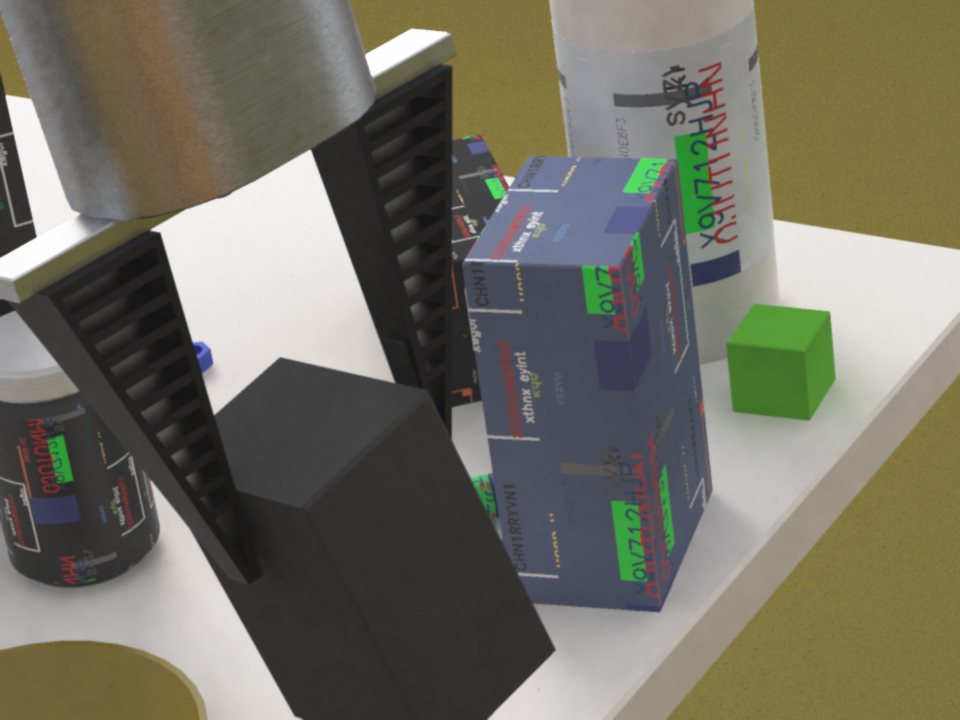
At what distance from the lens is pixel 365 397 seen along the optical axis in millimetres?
719

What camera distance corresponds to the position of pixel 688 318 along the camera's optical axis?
126.2 cm

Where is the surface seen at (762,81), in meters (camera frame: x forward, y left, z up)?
(3.163, -0.284, 0.280)

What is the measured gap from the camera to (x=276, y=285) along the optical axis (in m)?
1.52

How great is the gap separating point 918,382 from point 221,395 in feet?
1.03

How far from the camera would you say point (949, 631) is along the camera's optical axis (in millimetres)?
2310

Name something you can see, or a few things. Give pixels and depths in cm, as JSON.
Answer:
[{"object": "box", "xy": [591, 379], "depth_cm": 119.3}, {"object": "block", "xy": [371, 553], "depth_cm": 70.5}]

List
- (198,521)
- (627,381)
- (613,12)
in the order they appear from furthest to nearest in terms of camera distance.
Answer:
(613,12)
(627,381)
(198,521)

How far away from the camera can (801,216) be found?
9.520 feet

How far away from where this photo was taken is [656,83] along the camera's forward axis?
133.6cm

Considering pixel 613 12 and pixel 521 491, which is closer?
pixel 521 491

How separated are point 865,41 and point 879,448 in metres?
1.90

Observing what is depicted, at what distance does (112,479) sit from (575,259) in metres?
0.23

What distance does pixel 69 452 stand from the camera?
1.27 m

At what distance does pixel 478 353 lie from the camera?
3.944 feet

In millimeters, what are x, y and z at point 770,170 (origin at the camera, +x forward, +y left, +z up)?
(2990, -277, 180)

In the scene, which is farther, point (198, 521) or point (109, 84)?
point (198, 521)

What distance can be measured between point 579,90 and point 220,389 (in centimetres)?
22.4
